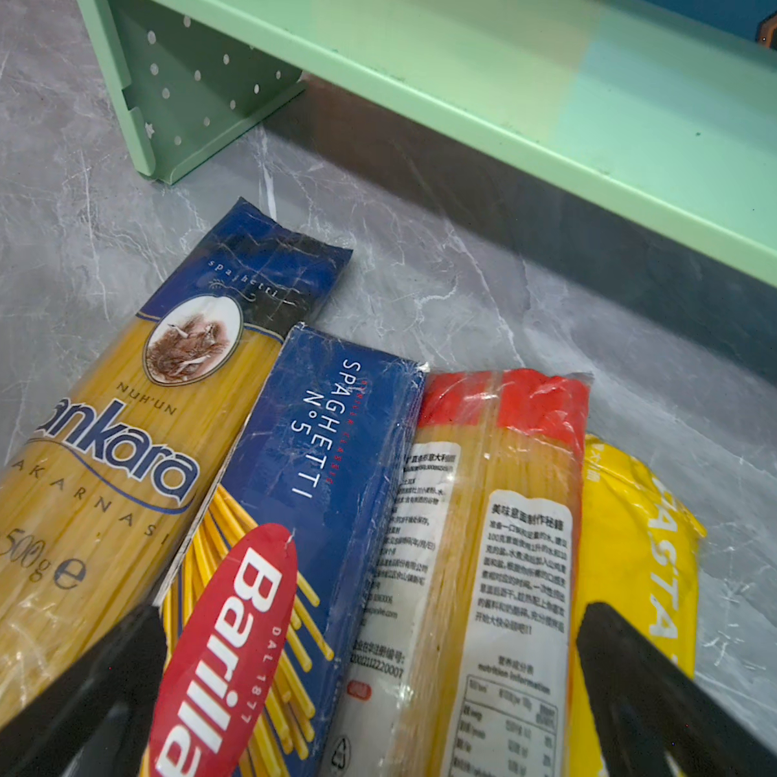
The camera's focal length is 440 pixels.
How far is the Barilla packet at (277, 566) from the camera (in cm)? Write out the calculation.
True size ~ 6.8 cm
Edges: (189, 541), (366, 591)
Size in pixels = sqrt((366 - 189)**2 + (591 - 541)**2) = 184 px
Distance from the camera = focal length * true size / size in pixels = 440 * 6.8 / 184 = 16.3 cm
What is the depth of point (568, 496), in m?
0.176
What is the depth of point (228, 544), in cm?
15.9
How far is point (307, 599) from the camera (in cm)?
15.5
